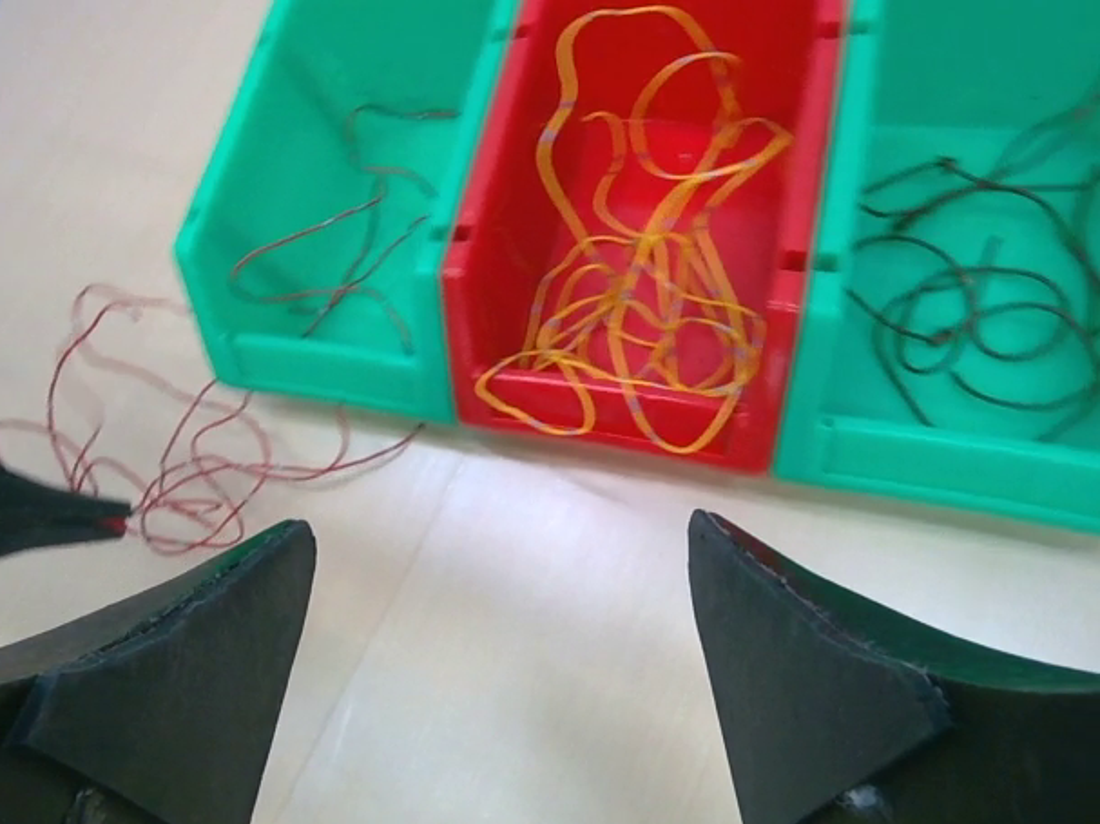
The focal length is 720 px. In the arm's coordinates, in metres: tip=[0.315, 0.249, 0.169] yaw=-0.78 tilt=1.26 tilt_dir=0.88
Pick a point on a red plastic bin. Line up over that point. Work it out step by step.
Red plastic bin: pixel (510, 236)
Where the gripper would land: (610, 618)
Offset right in the image ≈ -0.021 m
Offset up in the image ≈ 0.138 m
Image right, in the arm's axes = (cos(yaw), sin(yaw)) = (cos(-0.78), sin(-0.78)) = (0.711, -0.703)
Image up, in the arm's axes = (-sin(yaw), cos(yaw)) = (0.703, 0.711)
Move = offset right * image right + offset up * image up = -0.021 * (0.711, -0.703) + 0.138 * (0.703, 0.711) = (0.082, 0.113) m
New position = tip + move = (0.315, 0.249) + (0.082, 0.113) = (0.397, 0.362) m
Distance to move = sqrt(0.082^2 + 0.113^2) = 0.140 m
Already lined up (within 0.02 m)? 0.140 >= 0.02, so no
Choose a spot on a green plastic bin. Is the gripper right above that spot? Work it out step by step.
Green plastic bin: pixel (328, 58)
Where the gripper would land: (610, 618)
Offset right in the image ≈ -0.111 m
Offset up in the image ≈ 0.257 m
Image right, in the arm's axes = (cos(yaw), sin(yaw)) = (cos(-0.78), sin(-0.78)) = (0.711, -0.703)
Image up, in the arm's axes = (-sin(yaw), cos(yaw)) = (0.703, 0.711)
Move = offset right * image right + offset up * image up = -0.111 * (0.711, -0.703) + 0.257 * (0.703, 0.711) = (0.102, 0.261) m
New position = tip + move = (0.315, 0.249) + (0.102, 0.261) = (0.417, 0.510) m
Distance to move = sqrt(0.102^2 + 0.261^2) = 0.280 m
Lined up (within 0.02 m)? 0.280 >= 0.02, so no
